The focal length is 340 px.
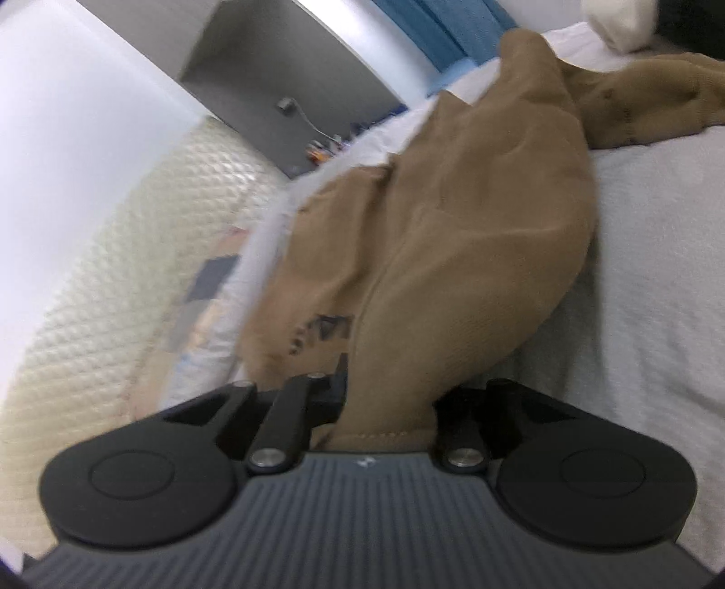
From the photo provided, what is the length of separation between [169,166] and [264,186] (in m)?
0.417

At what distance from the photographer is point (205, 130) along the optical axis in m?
1.205

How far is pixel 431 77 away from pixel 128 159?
1.791 m

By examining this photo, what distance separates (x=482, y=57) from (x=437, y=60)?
2.571ft

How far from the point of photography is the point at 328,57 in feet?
4.413

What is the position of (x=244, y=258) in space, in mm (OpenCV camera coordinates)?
(-319, -67, 819)

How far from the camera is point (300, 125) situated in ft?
5.275

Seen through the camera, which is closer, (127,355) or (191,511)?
(191,511)

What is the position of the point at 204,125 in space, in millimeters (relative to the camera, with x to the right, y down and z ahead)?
(-710, -683, 1206)

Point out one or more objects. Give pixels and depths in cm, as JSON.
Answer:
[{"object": "quilted headboard", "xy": [136, 254], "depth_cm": 91.7}]

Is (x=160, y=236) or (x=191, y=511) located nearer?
(x=191, y=511)

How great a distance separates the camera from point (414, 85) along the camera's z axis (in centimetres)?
163.3

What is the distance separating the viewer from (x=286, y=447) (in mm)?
60

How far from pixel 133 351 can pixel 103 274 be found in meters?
0.266

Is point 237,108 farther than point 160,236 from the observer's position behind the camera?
Yes

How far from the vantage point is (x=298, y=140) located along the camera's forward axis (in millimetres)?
1587

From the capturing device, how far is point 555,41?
47.0 cm

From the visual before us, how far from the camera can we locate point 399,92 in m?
1.507
